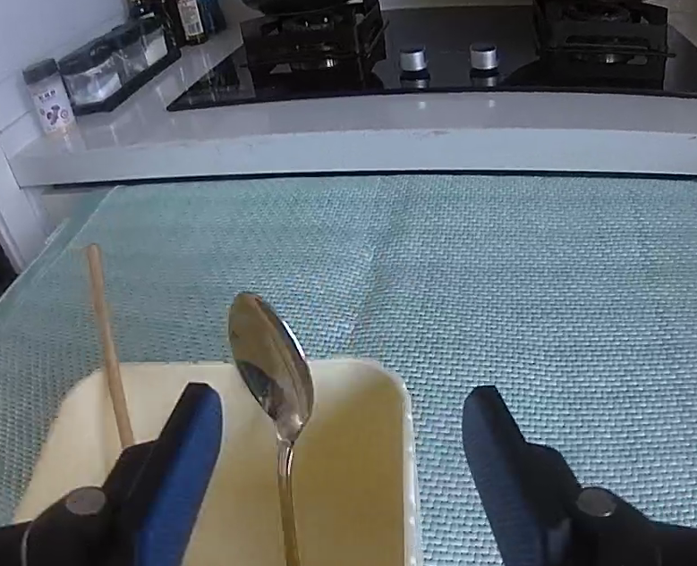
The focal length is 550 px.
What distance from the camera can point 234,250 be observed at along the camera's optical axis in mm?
521

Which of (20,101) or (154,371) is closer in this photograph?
(154,371)

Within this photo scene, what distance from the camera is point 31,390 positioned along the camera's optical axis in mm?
412

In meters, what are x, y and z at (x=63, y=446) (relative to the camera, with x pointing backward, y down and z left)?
(-0.226, 0.079, 0.133)

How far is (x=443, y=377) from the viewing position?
14.64 inches

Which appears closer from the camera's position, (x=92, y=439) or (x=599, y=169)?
(x=92, y=439)

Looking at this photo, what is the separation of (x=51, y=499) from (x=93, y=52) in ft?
2.377

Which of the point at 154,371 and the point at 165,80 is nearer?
the point at 154,371

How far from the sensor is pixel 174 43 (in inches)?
37.82

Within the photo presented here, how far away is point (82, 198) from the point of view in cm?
70.9

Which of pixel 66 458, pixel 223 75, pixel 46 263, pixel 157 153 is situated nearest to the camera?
pixel 66 458

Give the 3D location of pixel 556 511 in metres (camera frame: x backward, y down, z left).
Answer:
(-0.076, 0.036, -0.032)

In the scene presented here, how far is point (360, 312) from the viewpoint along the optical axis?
1.428ft

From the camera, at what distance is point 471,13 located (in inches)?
33.63

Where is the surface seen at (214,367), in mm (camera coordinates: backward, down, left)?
(-244, 39, 61)

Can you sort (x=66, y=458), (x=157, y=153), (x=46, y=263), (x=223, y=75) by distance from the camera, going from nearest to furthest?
(x=66, y=458) → (x=46, y=263) → (x=157, y=153) → (x=223, y=75)

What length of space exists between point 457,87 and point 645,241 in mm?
283

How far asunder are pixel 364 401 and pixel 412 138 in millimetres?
375

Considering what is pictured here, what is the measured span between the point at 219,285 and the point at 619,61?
0.568 meters

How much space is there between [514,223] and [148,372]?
35.8cm

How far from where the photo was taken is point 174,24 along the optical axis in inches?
37.59

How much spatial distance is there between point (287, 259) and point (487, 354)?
0.205m

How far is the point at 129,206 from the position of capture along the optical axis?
0.622 meters
